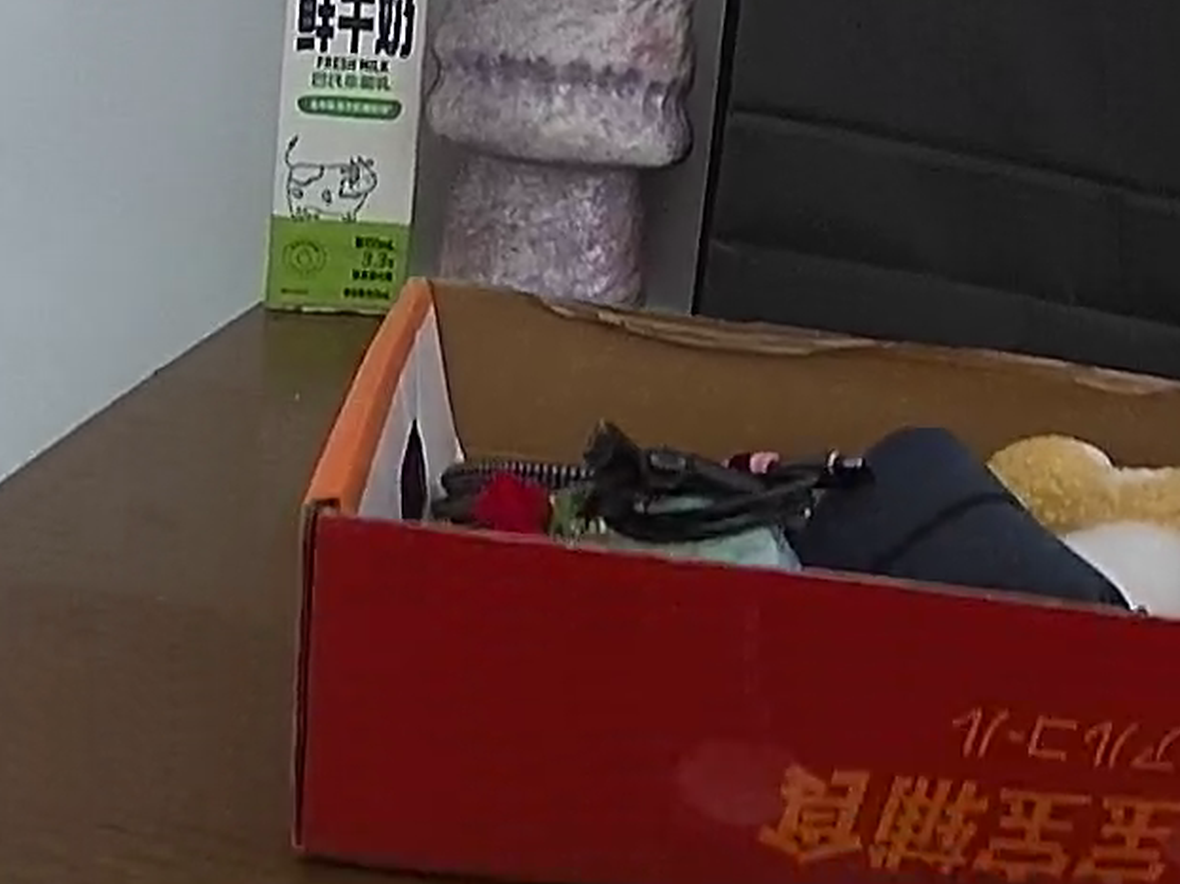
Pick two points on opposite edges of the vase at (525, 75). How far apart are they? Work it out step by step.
Actual size: about 12.5 cm
Endpoints: (433, 69), (688, 87)
Size in the image = sqrt((688 - 433)^2 + (87 - 69)^2) = 256 px
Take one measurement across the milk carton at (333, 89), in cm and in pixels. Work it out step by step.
Actual size: about 6.9 cm
Endpoints: (283, 85), (421, 96)
Size in the image = sqrt((421 - 283)^2 + (96 - 85)^2) = 138 px
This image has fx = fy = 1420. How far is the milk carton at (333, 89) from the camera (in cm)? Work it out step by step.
Depth = focal length * actual size / size in the image = 1420 * 6.9 / 138 = 71.0 cm
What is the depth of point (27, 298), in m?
0.860
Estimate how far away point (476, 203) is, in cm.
68.8
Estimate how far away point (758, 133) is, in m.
0.633
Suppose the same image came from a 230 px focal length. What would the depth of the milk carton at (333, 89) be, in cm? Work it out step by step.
Depth = focal length * actual size / size in the image = 230 * 6.9 / 138 = 11.5 cm
